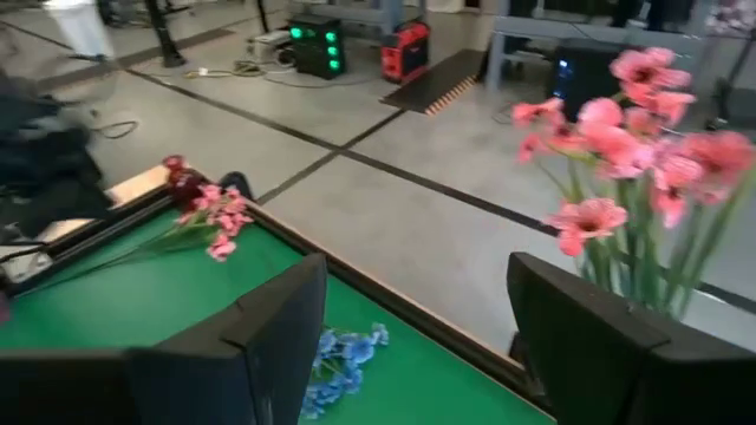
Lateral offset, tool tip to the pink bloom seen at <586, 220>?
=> right 95 mm
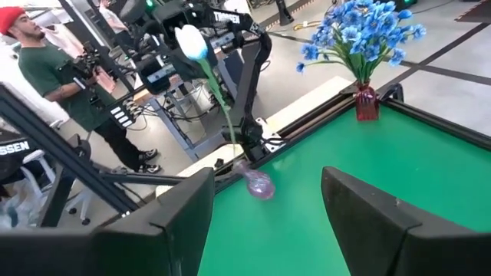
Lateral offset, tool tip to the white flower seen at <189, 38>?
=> left 89 mm
